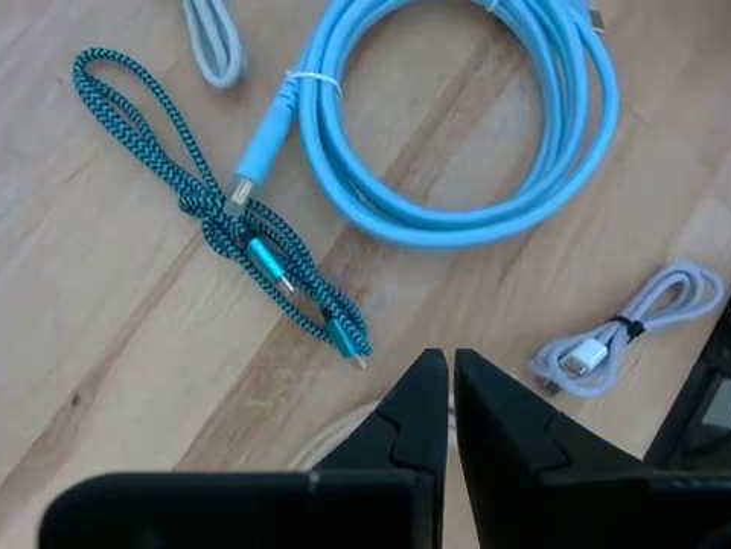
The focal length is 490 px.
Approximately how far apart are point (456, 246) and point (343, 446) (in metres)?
0.130

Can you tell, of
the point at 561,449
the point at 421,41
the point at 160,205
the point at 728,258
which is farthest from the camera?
the point at 728,258

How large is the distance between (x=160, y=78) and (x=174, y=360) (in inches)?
4.44

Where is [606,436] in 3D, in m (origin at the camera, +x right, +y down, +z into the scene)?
(0.117, 0.079, 0.230)

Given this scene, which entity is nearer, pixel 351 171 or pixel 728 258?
pixel 351 171

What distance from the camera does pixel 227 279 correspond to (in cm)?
20.5

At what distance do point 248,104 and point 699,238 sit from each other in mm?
231

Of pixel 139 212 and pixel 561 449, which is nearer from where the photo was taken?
pixel 561 449

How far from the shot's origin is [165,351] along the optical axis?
0.200 meters

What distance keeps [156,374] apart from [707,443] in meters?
0.262

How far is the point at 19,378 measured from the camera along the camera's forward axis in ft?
0.628

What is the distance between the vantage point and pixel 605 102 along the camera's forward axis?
200mm

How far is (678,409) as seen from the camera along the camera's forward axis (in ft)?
0.780

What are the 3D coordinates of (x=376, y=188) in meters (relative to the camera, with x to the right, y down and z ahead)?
(0.005, -0.033, 0.188)

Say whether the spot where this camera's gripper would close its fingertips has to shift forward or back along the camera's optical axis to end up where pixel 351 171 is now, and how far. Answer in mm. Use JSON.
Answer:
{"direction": "forward", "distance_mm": 80}

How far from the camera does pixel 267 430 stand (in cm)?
20.5

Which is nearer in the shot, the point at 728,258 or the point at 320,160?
the point at 320,160

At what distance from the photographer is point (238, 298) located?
20.5 centimetres

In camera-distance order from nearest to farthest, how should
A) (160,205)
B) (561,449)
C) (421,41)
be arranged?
(561,449), (160,205), (421,41)

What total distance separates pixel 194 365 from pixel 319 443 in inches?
2.35

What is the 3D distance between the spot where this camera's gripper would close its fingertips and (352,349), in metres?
0.095

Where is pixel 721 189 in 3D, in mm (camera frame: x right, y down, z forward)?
(189, -45, 247)

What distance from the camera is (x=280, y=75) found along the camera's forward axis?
212 millimetres

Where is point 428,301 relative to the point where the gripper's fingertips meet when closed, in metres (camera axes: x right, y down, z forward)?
(0.010, -0.008, 0.110)

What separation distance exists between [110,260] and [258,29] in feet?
0.367

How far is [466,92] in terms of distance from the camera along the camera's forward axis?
0.739 feet

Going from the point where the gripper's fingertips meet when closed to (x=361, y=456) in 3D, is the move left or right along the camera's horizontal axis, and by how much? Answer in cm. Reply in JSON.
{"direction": "left", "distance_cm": 1.9}
